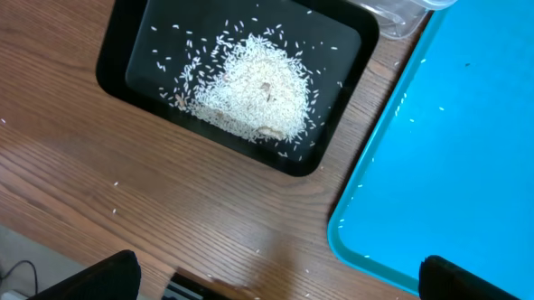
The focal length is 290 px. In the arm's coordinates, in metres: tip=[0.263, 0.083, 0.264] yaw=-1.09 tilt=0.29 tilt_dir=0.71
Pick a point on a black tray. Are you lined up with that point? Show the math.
Black tray: at (339, 25)
Going straight down, the gripper lands at: (295, 153)
Gap right in the picture ~ 0.046 m
Gap up in the picture ~ 0.145 m
Picture right, in the arm's axes = (cos(yaw), sin(yaw)) = (cos(-1.09), sin(-1.09)) = (0.462, -0.887)
Picture up, in the arm's axes = (-sin(yaw), cos(yaw)) = (0.887, 0.462)
Move = gap right * picture right + gap up * picture up = 0.046 * (0.462, -0.887) + 0.145 * (0.887, 0.462) = (0.150, 0.026) m
New position = tip + move = (0.263, 0.083) + (0.150, 0.026) = (0.413, 0.109) m
Length of the move = sqrt(0.150**2 + 0.026**2) = 0.152 m
Lined up (within 0.02 m)? 0.152 >= 0.02, so no
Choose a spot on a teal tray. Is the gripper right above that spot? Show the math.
Teal tray: at (455, 194)
Going straight down, the gripper lands at: (295, 153)
Gap right in the picture ~ 0.196 m
Gap up in the picture ~ -0.047 m
Picture right, in the arm's axes = (cos(yaw), sin(yaw)) = (cos(-1.09), sin(-1.09)) = (0.462, -0.887)
Picture up, in the arm's axes = (-sin(yaw), cos(yaw)) = (0.887, 0.462)
Move = gap right * picture right + gap up * picture up = 0.196 * (0.462, -0.887) + (-0.047) * (0.887, 0.462) = (0.049, -0.196) m
New position = tip + move = (0.263, 0.083) + (0.049, -0.196) = (0.312, -0.113) m
Length of the move = sqrt(0.049**2 + (-0.196)**2) = 0.202 m
Lined up (within 0.02 m)? 0.202 >= 0.02, so no
